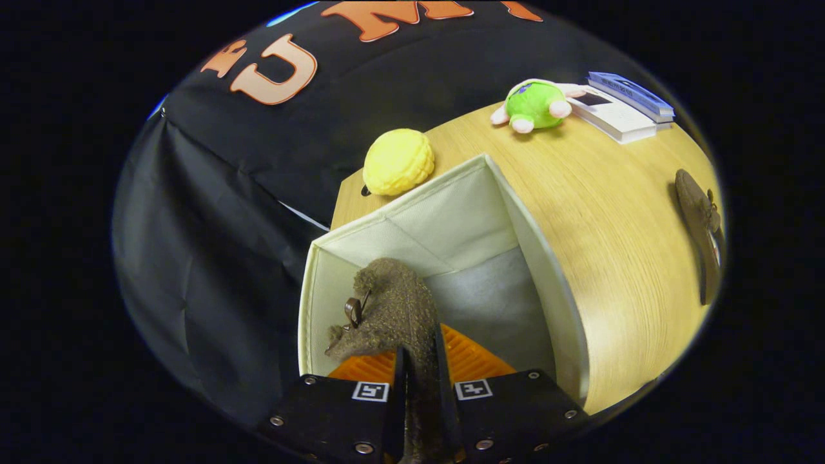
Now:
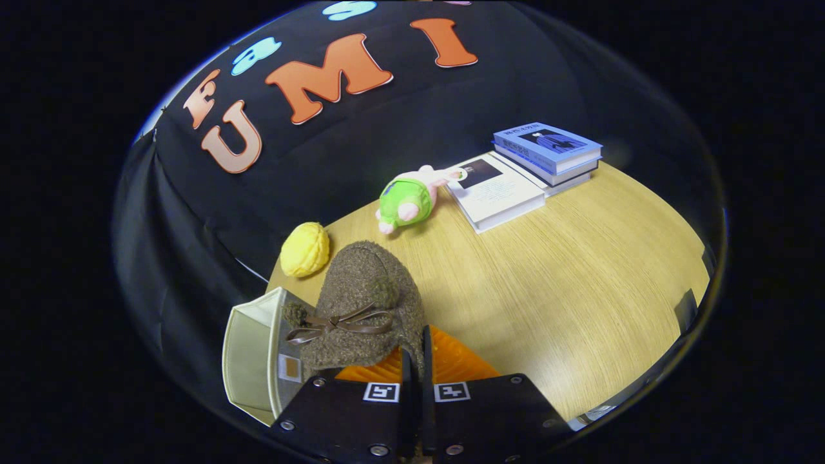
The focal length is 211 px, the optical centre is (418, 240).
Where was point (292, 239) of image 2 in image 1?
[384, 145]
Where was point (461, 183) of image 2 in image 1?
[581, 101]
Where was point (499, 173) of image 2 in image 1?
[608, 101]
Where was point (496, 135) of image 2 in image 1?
[592, 73]
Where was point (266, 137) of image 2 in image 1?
[323, 58]
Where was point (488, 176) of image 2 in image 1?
[602, 102]
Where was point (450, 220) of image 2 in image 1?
[584, 130]
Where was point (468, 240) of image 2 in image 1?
[615, 148]
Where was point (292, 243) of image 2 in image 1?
[387, 148]
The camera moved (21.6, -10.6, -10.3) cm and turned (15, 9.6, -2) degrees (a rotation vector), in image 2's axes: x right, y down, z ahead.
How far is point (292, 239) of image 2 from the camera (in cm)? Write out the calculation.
Same point in image 1: (384, 145)
Lens distortion: too large to triangulate
Estimated depth ≈ 49.7 cm
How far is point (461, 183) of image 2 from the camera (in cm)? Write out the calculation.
Same point in image 1: (581, 101)
Lens distortion: too large to triangulate
Estimated depth ≈ 50.0 cm
